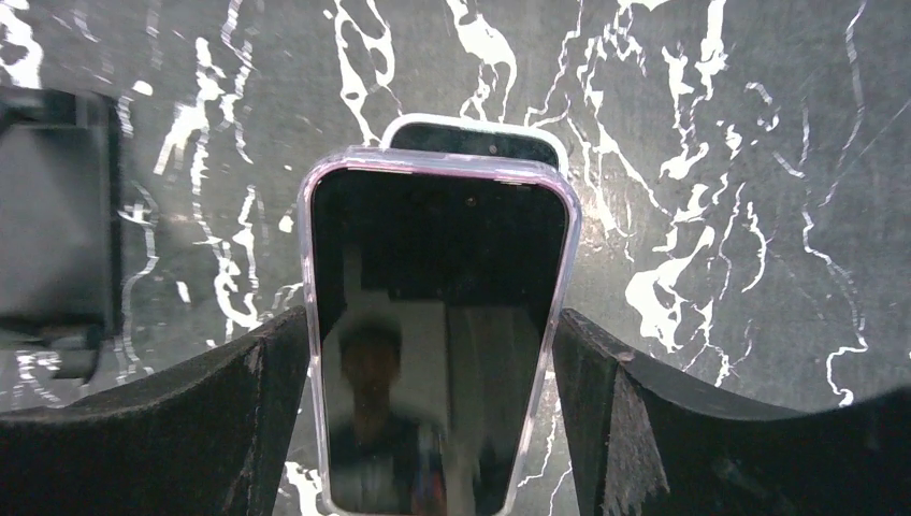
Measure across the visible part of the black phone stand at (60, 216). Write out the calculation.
Actual span ≈ 13.1 cm
Opposite edges: (60, 91), (60, 377)
Span in pixels = 377 − 91 = 286 px
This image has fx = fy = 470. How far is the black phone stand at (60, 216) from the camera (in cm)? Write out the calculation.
Distance from the camera = focal length × actual span / span in pixels = 470 × 13.1 / 286 = 21.5 cm
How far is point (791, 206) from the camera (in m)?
0.21
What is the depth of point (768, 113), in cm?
20.6
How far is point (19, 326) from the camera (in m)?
0.21
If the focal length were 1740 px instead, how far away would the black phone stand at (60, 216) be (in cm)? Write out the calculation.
Distance from the camera = focal length × actual span / span in pixels = 1740 × 13.1 / 286 = 79.7 cm
